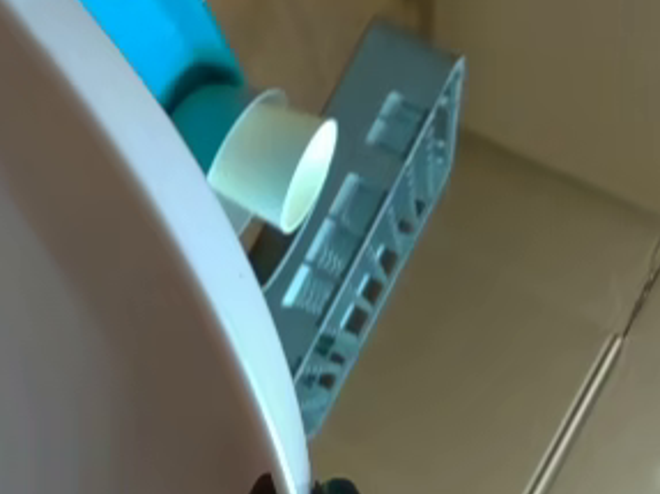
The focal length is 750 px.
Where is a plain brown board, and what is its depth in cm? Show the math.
Pixel: (525, 274)
Endpoints: (372, 338), (554, 427)
Size in pixels = sqrt((554 - 372)^2 + (427 - 338)^2) = 203 px
Physical size ≈ 31.1 cm
Distance from the camera = focal length * physical size / size in pixels = 750 * 31.1 / 203 = 114.9 cm
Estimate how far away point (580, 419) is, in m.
1.14
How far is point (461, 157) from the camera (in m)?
1.24
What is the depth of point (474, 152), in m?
1.23
